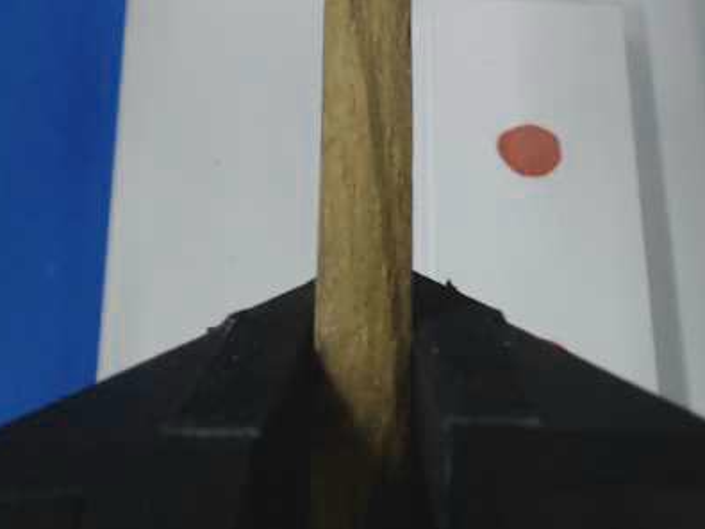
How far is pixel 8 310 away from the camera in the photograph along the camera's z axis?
12.53 inches

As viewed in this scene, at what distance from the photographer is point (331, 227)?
0.127 m

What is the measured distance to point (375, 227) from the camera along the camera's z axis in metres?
0.126

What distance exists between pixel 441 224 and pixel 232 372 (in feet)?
0.681

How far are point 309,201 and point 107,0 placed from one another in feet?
0.306

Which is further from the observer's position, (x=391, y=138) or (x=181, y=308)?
(x=181, y=308)

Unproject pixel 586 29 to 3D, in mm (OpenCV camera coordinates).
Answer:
(68, -69, 336)

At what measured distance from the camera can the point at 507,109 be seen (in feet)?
1.063

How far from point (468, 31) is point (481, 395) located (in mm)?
249

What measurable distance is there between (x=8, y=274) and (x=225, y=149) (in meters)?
0.070

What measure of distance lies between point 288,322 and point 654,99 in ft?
0.825

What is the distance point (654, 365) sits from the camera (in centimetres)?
29.7

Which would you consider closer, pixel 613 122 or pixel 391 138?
pixel 391 138

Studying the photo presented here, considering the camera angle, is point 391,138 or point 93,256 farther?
point 93,256

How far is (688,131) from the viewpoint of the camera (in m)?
0.346

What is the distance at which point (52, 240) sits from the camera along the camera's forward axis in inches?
12.86

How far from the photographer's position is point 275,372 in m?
0.106

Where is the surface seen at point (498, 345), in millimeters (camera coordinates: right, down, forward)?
(14, 8, 114)

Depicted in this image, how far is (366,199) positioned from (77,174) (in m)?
0.224

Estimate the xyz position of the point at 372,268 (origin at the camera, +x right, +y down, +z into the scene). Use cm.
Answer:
(0.2, 0.0, 12.5)

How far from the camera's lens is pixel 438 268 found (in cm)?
30.4
